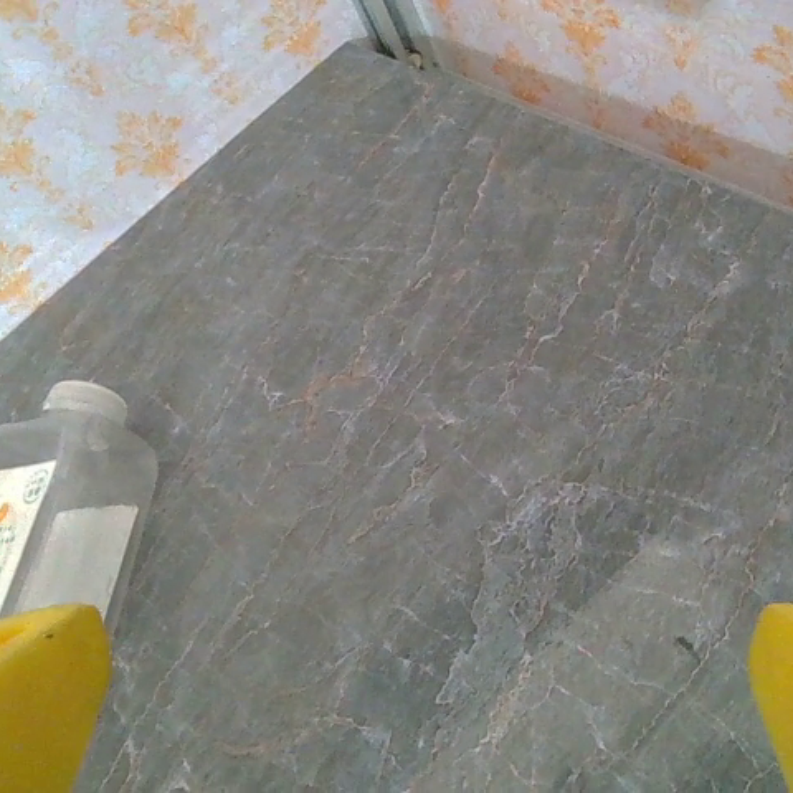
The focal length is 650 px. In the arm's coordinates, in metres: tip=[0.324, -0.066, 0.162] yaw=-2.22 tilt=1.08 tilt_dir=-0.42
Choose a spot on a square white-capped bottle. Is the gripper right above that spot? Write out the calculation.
Square white-capped bottle: at (32, 529)
Spot straight below the gripper: (612, 730)
Gap right in the picture ≈ -0.226 m
Gap up in the picture ≈ 0.081 m
Picture right, in the arm's axes = (cos(yaw), sin(yaw)) = (cos(-2.22), sin(-2.22)) = (-0.605, -0.797)
Picture up, in the arm's axes = (-sin(yaw), cos(yaw)) = (0.797, -0.605)
Move = gap right × picture right + gap up × picture up = -0.226 × (-0.605, -0.797) + 0.081 × (0.797, -0.605) = (0.201, 0.131) m
Goal = tip + move = (0.324, -0.066) + (0.201, 0.131) = (0.525, 0.065) m
Length of the move = √(0.201² + 0.131²) = 0.240 m
Lined up (within 0.02 m)? 0.240 ≥ 0.02, so no
